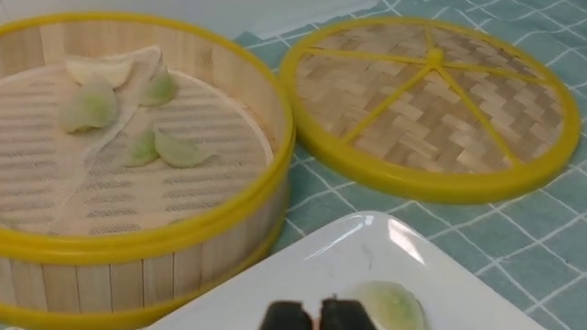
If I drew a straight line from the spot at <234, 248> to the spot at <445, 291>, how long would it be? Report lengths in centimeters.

14.2 cm

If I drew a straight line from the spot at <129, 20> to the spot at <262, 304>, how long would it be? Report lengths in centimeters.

26.9 cm

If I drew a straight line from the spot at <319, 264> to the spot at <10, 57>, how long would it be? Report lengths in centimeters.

29.1 cm

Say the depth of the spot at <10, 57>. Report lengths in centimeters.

60.8 cm

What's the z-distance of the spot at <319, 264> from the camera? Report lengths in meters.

0.516 m

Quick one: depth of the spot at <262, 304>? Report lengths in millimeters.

489 mm

